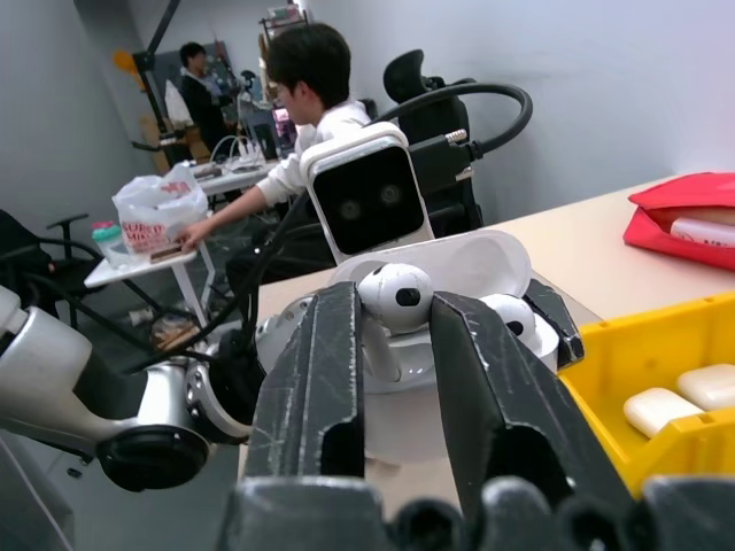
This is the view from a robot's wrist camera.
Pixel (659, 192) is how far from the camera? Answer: 23.8 in
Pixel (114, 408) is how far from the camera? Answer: 10.8 in
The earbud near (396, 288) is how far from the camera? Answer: 3.9 in
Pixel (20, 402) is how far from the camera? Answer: 9.5 in
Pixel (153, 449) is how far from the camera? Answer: 10.8 in
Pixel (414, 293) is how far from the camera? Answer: 3.9 in
